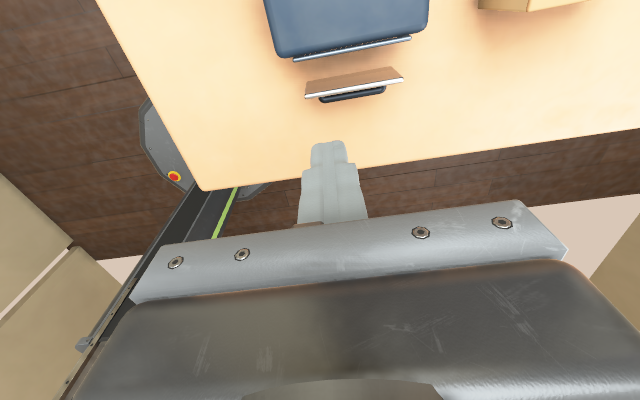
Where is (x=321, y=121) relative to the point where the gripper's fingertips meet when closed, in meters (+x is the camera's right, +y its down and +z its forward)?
(-0.004, -0.085, 0.209)

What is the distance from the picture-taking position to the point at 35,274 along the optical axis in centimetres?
141.8

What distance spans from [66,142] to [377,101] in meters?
1.55

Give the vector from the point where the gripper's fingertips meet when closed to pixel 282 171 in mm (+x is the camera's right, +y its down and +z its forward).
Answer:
(-67, -19, 260)

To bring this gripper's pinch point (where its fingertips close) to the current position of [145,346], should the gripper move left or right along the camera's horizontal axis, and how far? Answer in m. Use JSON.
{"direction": "left", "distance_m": 0.044}

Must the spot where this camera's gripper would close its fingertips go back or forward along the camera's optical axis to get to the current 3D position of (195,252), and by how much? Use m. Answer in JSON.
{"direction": "back", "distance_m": 0.082}

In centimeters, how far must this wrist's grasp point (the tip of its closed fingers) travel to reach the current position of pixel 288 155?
25.2

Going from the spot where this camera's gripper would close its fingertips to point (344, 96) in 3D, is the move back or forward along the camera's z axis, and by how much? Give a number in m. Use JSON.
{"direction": "forward", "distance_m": 0.133}

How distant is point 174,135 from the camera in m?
0.38

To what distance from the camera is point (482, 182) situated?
137.7 cm

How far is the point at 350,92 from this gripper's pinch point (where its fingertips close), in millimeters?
165

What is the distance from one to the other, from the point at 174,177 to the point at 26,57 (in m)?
0.73

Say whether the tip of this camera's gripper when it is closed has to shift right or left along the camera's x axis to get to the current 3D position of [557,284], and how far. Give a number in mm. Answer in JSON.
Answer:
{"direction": "right", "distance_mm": 42}

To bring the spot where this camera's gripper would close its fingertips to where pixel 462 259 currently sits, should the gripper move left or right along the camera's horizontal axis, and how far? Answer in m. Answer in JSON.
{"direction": "right", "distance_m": 0.028}

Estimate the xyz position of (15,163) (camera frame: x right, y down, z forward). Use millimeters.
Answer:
(-1520, -182, 1297)

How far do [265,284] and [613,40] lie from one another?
48.8 centimetres

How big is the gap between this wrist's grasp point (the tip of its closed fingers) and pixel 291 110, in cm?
22.6

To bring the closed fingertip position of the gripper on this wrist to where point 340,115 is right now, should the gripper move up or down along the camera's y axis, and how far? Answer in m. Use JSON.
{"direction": "up", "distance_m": 0.092}

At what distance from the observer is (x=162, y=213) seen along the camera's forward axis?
150.2 cm

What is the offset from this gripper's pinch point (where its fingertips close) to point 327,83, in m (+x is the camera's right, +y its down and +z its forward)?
(0.002, -0.104, 0.132)
